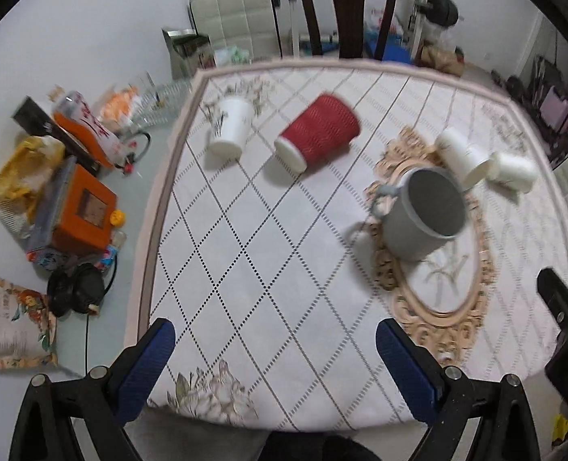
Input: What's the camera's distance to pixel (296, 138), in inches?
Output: 12.4 in
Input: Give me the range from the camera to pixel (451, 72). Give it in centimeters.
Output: 138.4 cm
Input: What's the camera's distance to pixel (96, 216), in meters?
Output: 0.328 m
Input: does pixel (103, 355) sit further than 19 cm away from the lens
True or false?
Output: true
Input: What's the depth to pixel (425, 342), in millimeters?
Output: 257 mm
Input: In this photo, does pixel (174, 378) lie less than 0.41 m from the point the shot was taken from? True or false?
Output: true
